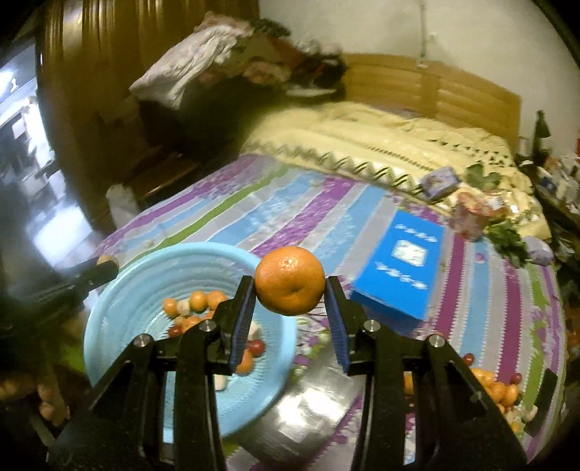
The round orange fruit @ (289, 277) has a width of 3.7 cm.
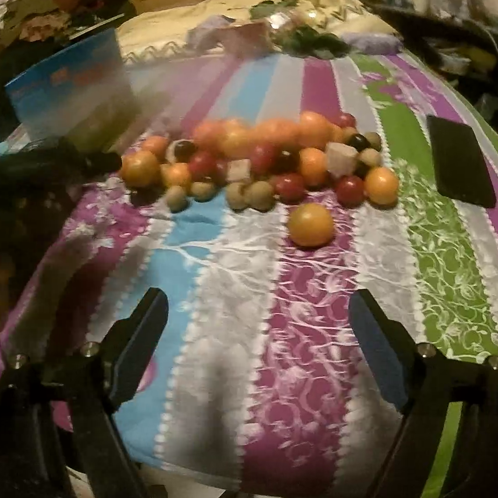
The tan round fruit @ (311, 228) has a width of 3.7 cm.
